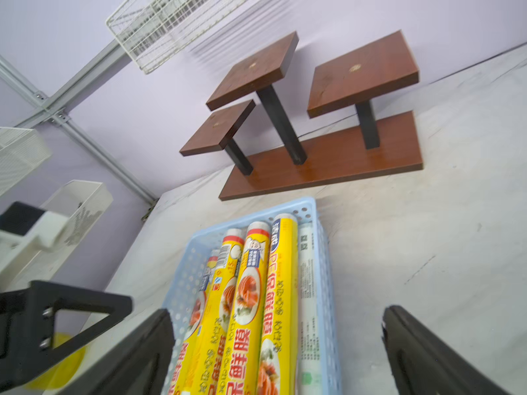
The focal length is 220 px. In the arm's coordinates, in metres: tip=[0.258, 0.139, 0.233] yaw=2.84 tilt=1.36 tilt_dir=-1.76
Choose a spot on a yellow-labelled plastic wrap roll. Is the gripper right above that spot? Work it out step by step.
Yellow-labelled plastic wrap roll: pixel (278, 347)
Where the gripper would land: below the image
Gap right in the image ≈ -0.071 m
Gap up in the image ≈ 0.037 m
Image right, in the arm's axes = (cos(yaw), sin(yaw)) = (cos(2.84), sin(2.84)) = (-0.955, 0.297)
Image up, in the arm's axes = (-sin(yaw), cos(yaw)) = (-0.297, -0.955)
Move = gap right × image right + gap up × image up = -0.071 × (-0.955, 0.297) + 0.037 × (-0.297, -0.955) = (0.057, -0.056) m
Target = tip + move = (0.258, 0.139) + (0.057, -0.056) = (0.315, 0.083) m
Length of the move = √(0.057² + (-0.056)²) = 0.080 m
Lined up (within 0.02 m)? 0.080 ≥ 0.02, so no
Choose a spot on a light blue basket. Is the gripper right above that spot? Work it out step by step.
Light blue basket: pixel (206, 240)
Where the gripper would land: below the image
Gap right in the image ≈ -0.232 m
Gap up in the image ≈ 0.231 m
Image right, in the arm's axes = (cos(yaw), sin(yaw)) = (cos(2.84), sin(2.84)) = (-0.955, 0.297)
Image up, in the arm's axes = (-sin(yaw), cos(yaw)) = (-0.297, -0.955)
Move = gap right × image right + gap up × image up = -0.232 × (-0.955, 0.297) + 0.231 × (-0.297, -0.955) = (0.153, -0.290) m
Target = tip + move = (0.258, 0.139) + (0.153, -0.290) = (0.411, -0.151) m
Length of the move = √(0.153² + (-0.290)²) = 0.328 m
Lined up (within 0.02 m)? 0.328 ≥ 0.02, so no
